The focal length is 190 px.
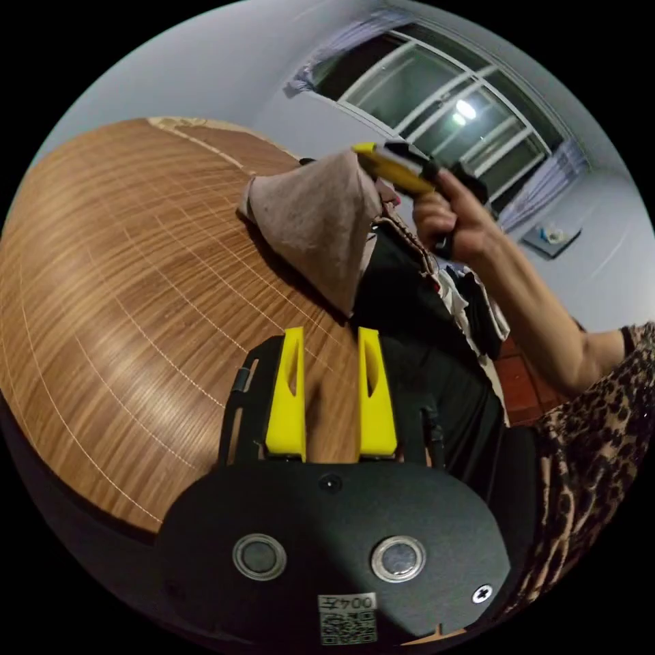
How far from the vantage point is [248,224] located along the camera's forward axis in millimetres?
354

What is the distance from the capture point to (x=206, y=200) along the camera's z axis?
1.037ft

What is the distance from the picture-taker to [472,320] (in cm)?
88.0
